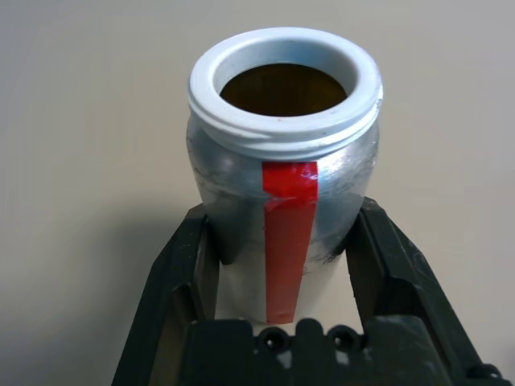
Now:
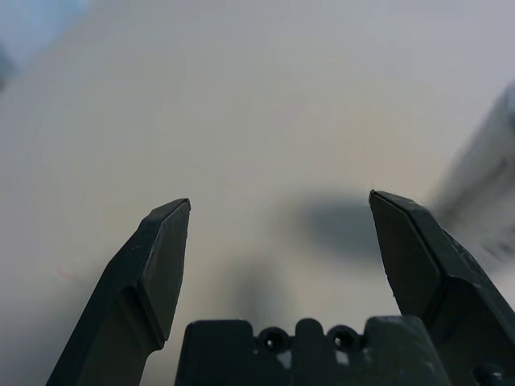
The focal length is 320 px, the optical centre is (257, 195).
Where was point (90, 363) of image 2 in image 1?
on the gripper
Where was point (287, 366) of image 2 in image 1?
on the gripper
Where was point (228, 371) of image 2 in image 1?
on the gripper
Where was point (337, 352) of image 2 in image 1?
on the gripper
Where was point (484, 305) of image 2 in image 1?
on the gripper
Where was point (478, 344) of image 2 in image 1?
on the gripper
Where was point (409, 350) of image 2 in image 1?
on the gripper
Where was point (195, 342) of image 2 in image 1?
on the gripper
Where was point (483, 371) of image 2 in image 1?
on the gripper
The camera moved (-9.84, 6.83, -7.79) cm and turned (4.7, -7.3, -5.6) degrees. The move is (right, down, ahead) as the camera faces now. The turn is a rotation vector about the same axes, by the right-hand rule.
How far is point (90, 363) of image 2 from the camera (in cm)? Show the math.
Match in image 1: it moves with the camera, so can't triangulate
Depth by eye ≈ 6.2 cm
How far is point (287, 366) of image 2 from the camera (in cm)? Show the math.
Match in image 1: it moves with the camera, so can't triangulate
Depth by eye ≈ 5.7 cm
